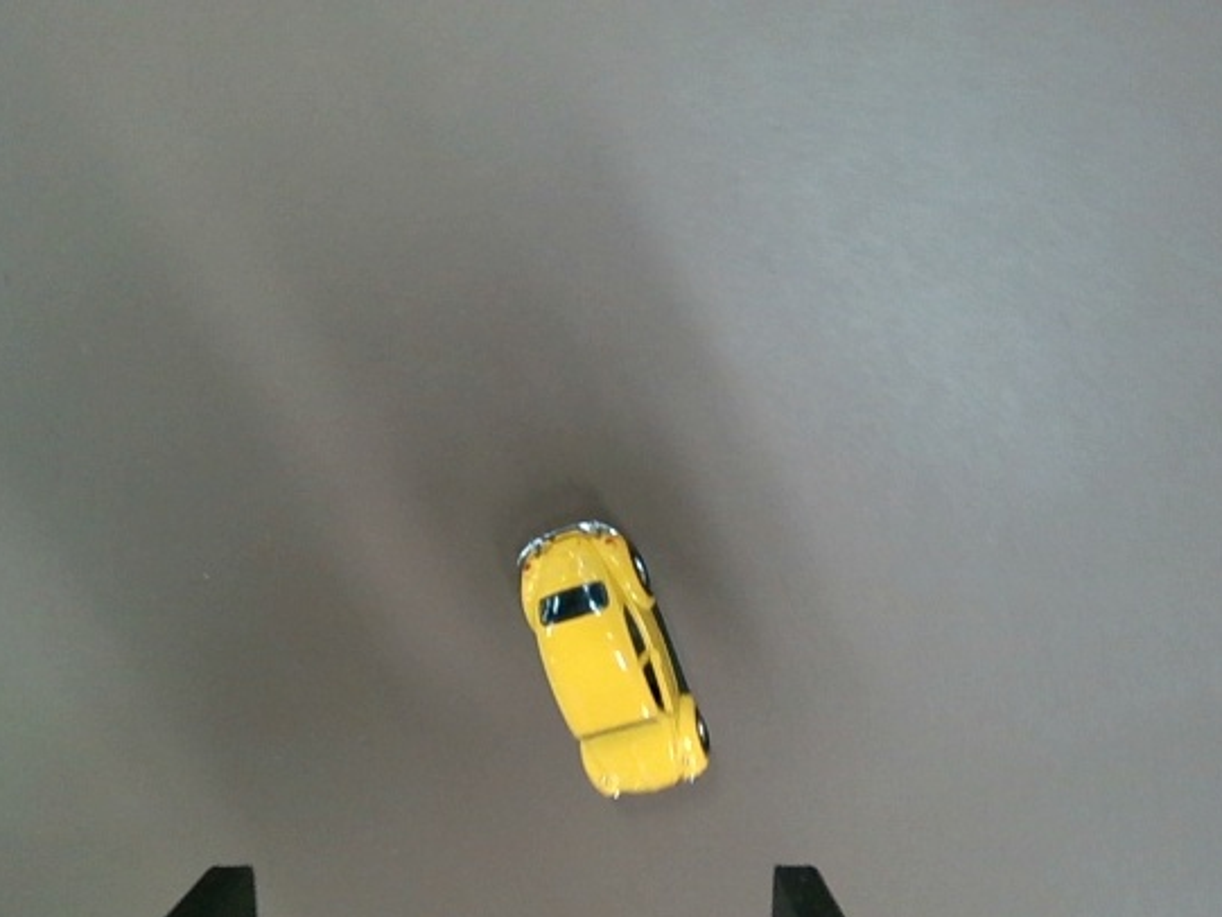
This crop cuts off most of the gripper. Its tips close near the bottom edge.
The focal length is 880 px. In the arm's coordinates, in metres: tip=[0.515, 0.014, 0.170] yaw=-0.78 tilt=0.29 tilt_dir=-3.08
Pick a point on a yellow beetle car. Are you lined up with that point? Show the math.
Yellow beetle car: pixel (613, 667)
Going straight down, the gripper lands at: (628, 598)
Offset right in the picture ≈ -0.004 m
Offset up in the picture ≈ -0.022 m
Picture right, in the arm's axes = (cos(yaw), sin(yaw)) = (cos(-0.78), sin(-0.78)) = (0.711, -0.703)
Picture up, in the arm's axes = (-sin(yaw), cos(yaw)) = (0.703, 0.711)
Move = offset right × picture right + offset up × picture up = -0.004 × (0.711, -0.703) + (-0.022) × (0.703, 0.711) = (-0.018, -0.013) m
Goal = tip + move = (0.515, 0.014) + (-0.018, -0.013) = (0.497, 0.001) m
Distance to move = √((-0.018)² + (-0.013)²) = 0.022 m
Lined up (within 0.02 m)? 0.022 ≥ 0.02, so no
